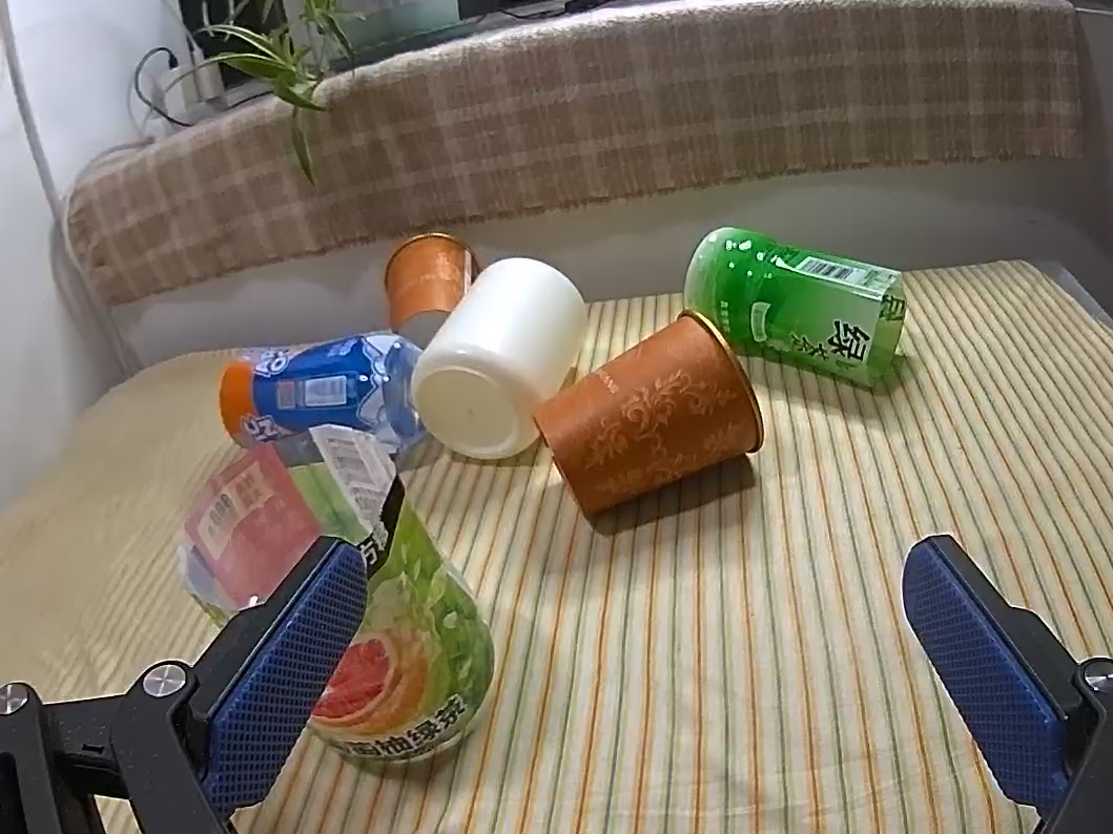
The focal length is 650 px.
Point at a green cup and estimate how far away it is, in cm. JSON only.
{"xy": [801, 303], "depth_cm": 33.3}
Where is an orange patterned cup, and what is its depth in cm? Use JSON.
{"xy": [653, 428], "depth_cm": 26.5}
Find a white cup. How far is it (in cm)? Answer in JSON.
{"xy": [499, 371], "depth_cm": 29.9}
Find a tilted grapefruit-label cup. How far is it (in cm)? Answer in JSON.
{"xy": [396, 632], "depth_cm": 16.9}
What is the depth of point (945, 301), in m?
0.399
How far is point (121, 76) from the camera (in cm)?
54.1
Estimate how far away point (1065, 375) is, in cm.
31.2
